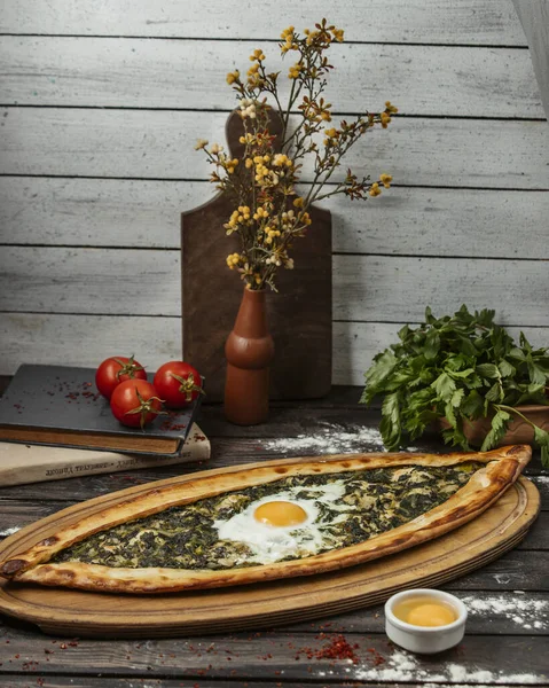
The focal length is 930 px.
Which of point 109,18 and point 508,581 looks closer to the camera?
point 508,581

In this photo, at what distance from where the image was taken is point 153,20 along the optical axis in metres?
2.54

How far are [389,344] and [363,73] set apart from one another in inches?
31.2

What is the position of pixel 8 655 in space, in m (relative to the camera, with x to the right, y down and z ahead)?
(-0.45, 0.52, 1.56)

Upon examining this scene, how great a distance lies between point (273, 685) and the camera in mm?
1501

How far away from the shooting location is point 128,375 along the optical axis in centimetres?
239

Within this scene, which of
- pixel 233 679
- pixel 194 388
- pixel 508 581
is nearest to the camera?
pixel 233 679

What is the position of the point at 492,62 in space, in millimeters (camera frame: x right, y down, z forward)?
(602, -777, 2572)

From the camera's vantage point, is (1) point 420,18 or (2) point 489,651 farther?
(1) point 420,18

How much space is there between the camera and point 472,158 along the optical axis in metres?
2.65

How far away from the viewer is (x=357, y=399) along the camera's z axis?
9.05 feet

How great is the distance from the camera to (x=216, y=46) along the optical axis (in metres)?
2.56

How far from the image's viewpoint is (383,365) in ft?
7.99

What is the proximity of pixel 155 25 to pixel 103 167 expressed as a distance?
42 cm

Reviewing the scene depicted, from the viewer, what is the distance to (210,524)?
6.14ft

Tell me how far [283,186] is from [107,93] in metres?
0.63

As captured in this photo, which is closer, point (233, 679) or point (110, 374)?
point (233, 679)

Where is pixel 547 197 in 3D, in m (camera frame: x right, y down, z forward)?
(0.78, -0.42, 2.68)

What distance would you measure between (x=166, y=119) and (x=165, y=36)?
8.8 inches

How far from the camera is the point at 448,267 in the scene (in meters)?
2.73

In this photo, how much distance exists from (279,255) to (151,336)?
0.67m

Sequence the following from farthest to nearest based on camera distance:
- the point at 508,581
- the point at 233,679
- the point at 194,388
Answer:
the point at 194,388 → the point at 508,581 → the point at 233,679

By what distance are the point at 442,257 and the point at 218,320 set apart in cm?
68
